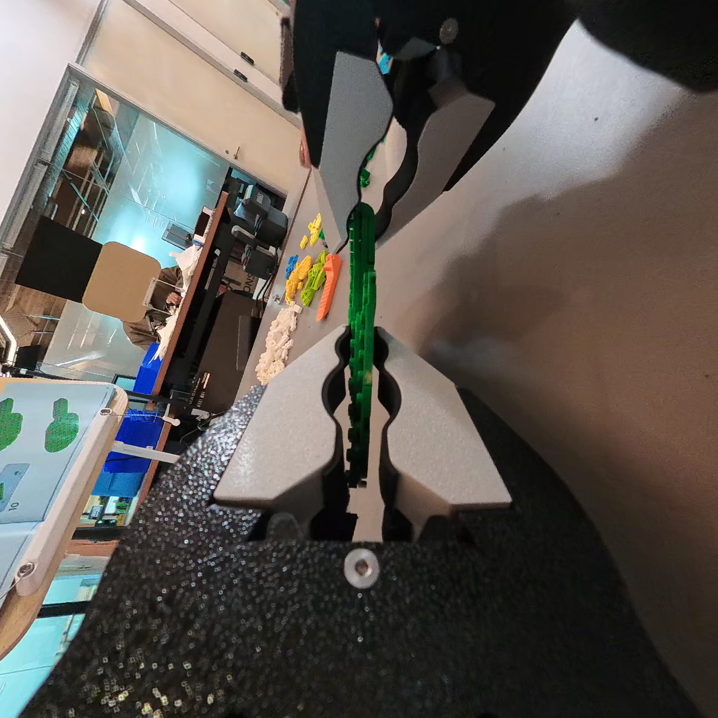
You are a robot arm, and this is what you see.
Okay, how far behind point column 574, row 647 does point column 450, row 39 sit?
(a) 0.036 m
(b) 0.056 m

b

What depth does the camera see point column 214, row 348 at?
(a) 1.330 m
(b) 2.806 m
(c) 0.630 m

c

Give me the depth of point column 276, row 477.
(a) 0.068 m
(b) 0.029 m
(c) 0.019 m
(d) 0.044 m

a

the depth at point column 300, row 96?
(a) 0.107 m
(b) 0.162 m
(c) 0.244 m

a

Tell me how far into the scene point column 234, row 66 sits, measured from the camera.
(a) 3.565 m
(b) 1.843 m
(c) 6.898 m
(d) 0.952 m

a

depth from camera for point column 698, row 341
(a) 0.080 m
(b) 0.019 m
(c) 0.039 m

a

